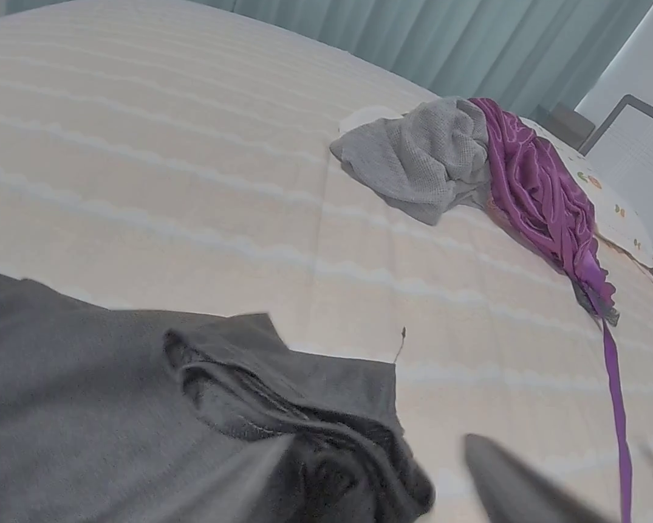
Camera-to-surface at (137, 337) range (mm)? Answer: 147
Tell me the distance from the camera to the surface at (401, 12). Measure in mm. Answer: 1149
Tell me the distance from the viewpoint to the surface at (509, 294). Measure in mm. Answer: 295
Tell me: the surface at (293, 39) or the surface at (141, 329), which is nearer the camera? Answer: surface at (141, 329)
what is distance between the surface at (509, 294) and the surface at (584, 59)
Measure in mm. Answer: 1625
